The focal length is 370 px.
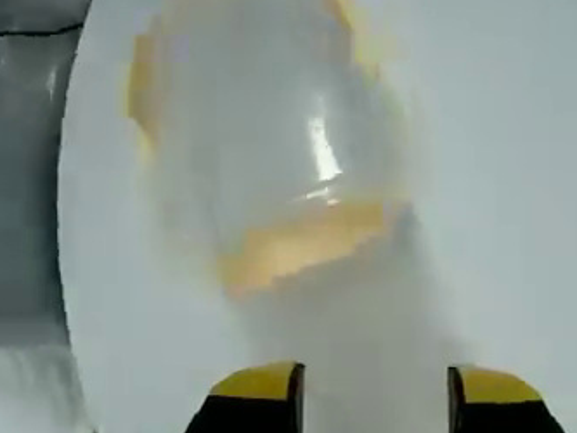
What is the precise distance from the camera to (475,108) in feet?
0.660

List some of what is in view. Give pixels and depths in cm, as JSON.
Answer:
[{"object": "container", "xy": [260, 123], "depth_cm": 23.4}]

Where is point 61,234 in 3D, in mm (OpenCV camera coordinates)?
(-186, 15, 255)

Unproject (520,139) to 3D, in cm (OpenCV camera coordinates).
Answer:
(14.0, -4.8, 18.8)

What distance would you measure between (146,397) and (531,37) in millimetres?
369

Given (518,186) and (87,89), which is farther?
(87,89)

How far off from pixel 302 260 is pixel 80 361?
180mm

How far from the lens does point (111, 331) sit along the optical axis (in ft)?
0.716

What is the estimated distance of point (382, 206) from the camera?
198 millimetres

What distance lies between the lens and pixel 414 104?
212 mm

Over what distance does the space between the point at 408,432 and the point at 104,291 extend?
0.680ft

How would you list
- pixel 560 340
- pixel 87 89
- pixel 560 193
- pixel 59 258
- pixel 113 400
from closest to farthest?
pixel 560 340 → pixel 560 193 → pixel 113 400 → pixel 59 258 → pixel 87 89

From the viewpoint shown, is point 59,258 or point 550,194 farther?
point 59,258

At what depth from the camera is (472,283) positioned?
173 mm

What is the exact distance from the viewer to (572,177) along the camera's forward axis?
17.2 centimetres

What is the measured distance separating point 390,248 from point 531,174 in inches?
3.82

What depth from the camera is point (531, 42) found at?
20.6 cm

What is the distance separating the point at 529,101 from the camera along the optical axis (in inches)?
7.62
